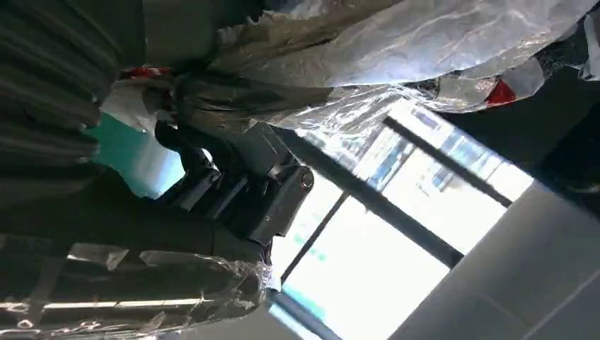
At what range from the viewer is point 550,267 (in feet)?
5.03

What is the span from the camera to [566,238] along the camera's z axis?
152.0cm

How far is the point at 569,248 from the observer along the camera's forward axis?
151.4 centimetres
